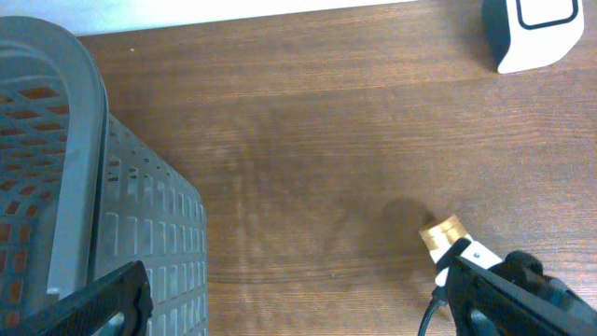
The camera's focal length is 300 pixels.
Input: The point at (124,240) or the point at (229,25), farther from camera?
Output: The point at (229,25)
Input: Straight-line distance, the point at (571,177) to the point at (501,91), in cm?
Output: Roughly 14.5 centimeters
Input: From the camera, how far is the point at (501,91), in cm?
Output: Roughly 43.1 centimeters
Input: Distance of the point at (340,274) from the lens, in cm?
Output: Roughly 39.0 centimeters
Input: How far off is the point at (571,177) from whoever took this picture, in cm?
Output: Roughly 39.1 centimeters
Input: How far apart are the point at (340,274) and the point at (111,282) in real space, point to point, in cm?
Output: Roughly 34.2 centimeters
Input: From the camera's viewpoint, is the point at (532,107) closer in than the point at (111,282)? True or false?
Output: False
